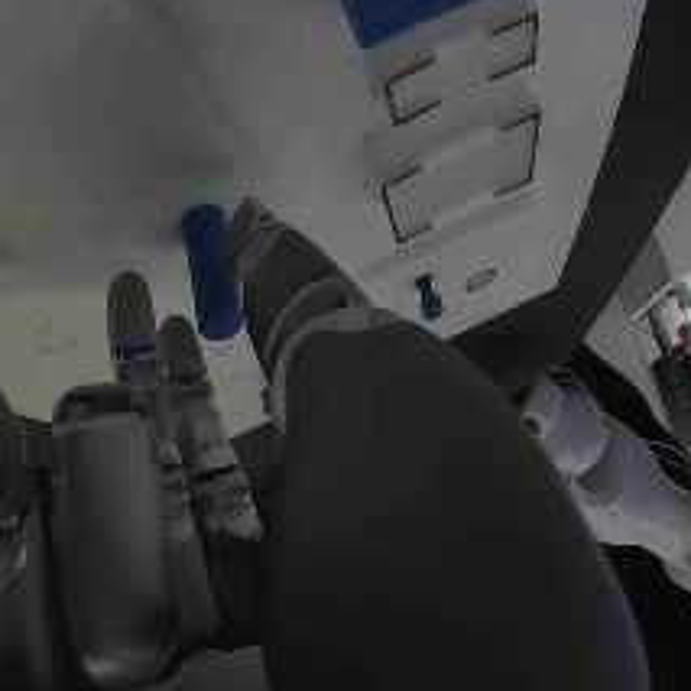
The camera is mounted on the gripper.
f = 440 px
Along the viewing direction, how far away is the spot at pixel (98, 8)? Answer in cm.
8 centimeters.
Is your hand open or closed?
My hand is open, with the fingers and thumb apart.
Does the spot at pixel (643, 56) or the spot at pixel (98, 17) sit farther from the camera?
The spot at pixel (643, 56).
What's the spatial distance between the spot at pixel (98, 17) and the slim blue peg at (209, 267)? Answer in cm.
7 centimeters.
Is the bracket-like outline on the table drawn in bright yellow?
No, the outlines are black.
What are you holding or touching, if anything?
My thumb appears to be beside or touching a blue cylinder.
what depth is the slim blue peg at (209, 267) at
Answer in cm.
14 centimeters.
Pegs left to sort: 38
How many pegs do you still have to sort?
38 pegs
